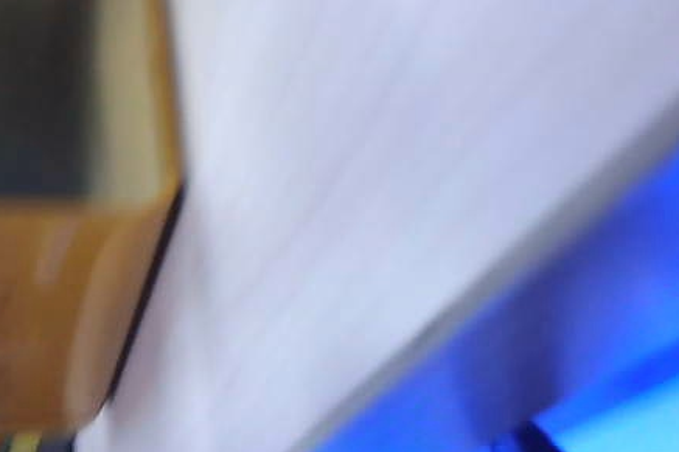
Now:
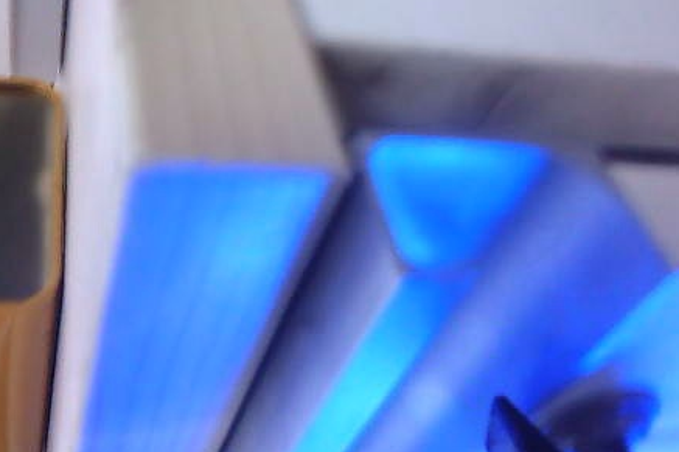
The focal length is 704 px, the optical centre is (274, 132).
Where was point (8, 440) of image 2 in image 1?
[78, 364]
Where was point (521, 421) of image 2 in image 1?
on the gripper
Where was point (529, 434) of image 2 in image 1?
on the gripper
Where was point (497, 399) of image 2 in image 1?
on the gripper
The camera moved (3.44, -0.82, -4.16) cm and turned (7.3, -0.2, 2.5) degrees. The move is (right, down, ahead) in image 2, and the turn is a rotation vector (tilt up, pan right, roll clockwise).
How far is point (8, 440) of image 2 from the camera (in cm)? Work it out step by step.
Same point in image 1: (78, 364)
Lens distortion: small
Without the rotation = (78, 364) rotated by (-7.3, 0.2, -2.5) degrees = (83, 477)
Disparity in x = 83 - 8 = 75 px
Pixels from centre = 83 - 274 = -191 px
Depth = (focal length * move right - pixels from centre * move ahead) / disparity = (704 * 3.44 - (-191) * (-4.16)) / 75 = (2421.76 - 794.56) / 75 = 1627.2 / 75 = 21.7 cm
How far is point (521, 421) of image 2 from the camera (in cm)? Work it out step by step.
Same point in image 1: it moves with the camera, so can't triangulate
Depth by eye ~ 8.6 cm
